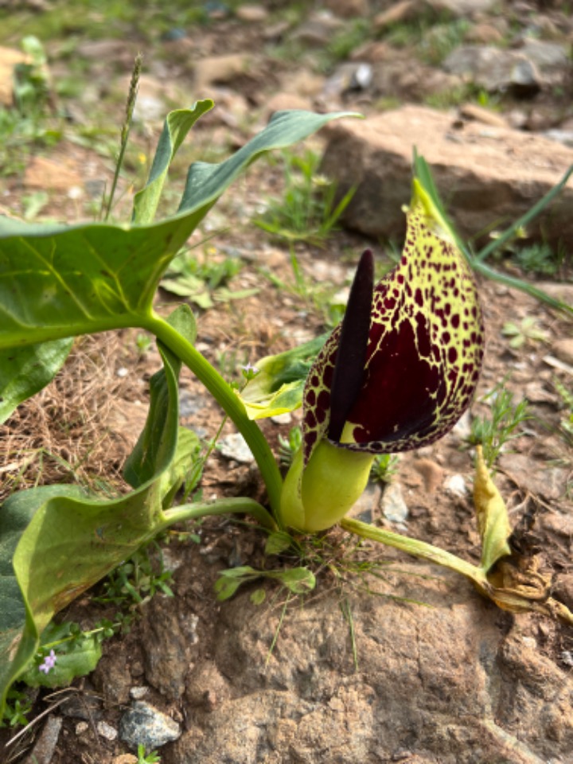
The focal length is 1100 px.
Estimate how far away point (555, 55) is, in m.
1.252
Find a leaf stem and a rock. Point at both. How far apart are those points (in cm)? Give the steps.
Leaf stem: pixel (226, 405), depth ≈ 53.2 cm
Rock: pixel (494, 68), depth ≈ 122.2 cm
Offset across the image ≈ 44.3 cm
Depth offset = 122.2 - 53.2 = 69.0 cm
Straight-line distance = √(offset across the image² + depth offset²) = √(44.3² + 69.0²) = 82.0 cm
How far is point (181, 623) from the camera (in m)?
0.561
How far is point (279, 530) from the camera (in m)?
0.582
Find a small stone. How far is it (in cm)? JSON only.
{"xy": [147, 726], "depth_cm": 52.8}
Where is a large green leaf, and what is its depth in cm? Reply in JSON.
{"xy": [166, 157], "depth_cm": 48.4}
